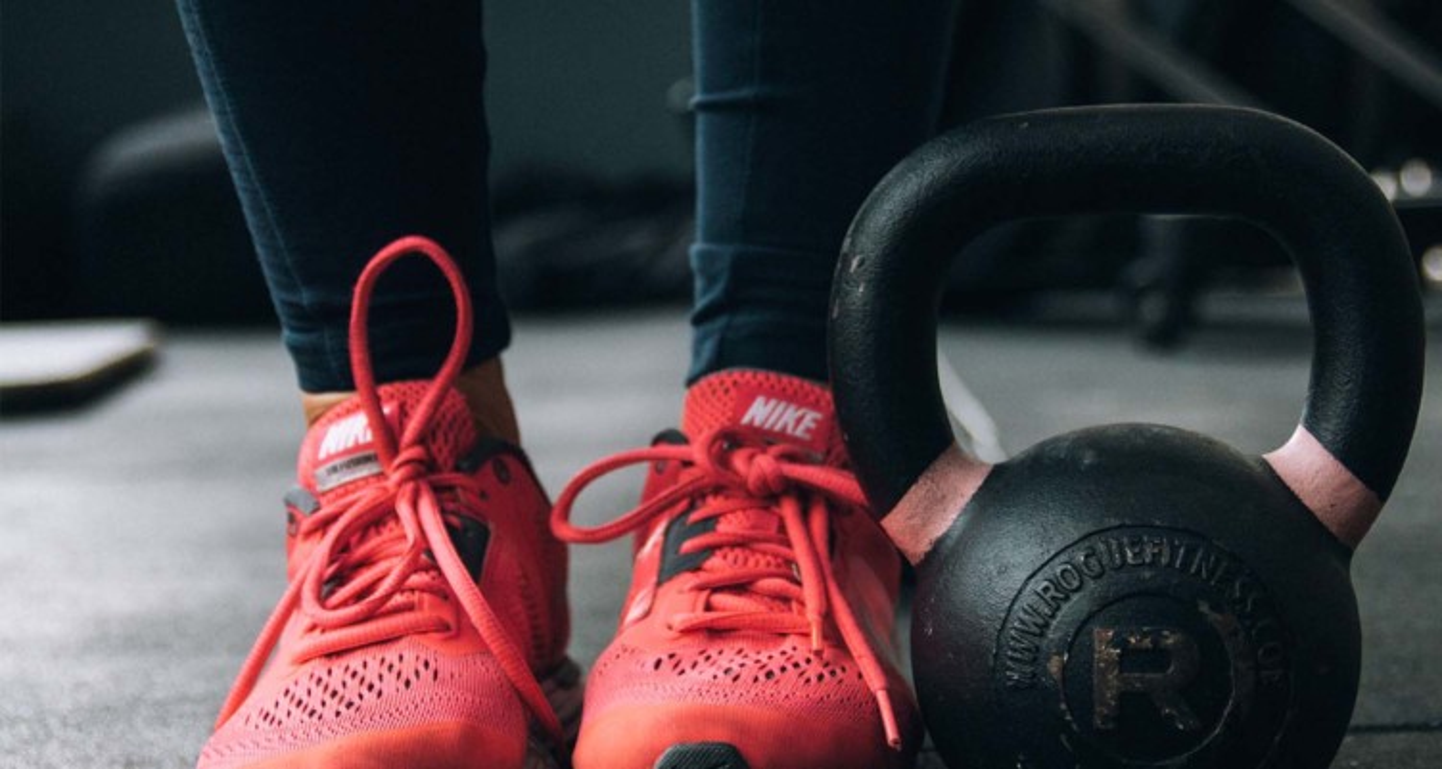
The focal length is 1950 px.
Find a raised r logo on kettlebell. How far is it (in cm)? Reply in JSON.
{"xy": [1141, 679], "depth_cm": 55.4}
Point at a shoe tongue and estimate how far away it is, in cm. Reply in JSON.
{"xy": [766, 422], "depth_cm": 70.7}
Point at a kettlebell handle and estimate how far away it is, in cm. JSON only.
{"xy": [1136, 181], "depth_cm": 56.4}
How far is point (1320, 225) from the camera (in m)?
0.563
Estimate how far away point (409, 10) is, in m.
0.668
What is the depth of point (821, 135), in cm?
71.4
